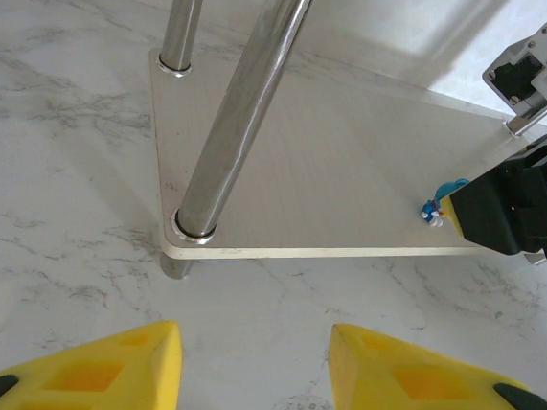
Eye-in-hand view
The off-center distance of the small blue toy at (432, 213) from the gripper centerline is 0.15 metres to the right.
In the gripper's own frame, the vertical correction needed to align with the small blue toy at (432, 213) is 0.08 metres down.
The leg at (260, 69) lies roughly 0.10 metres from the fingertips.
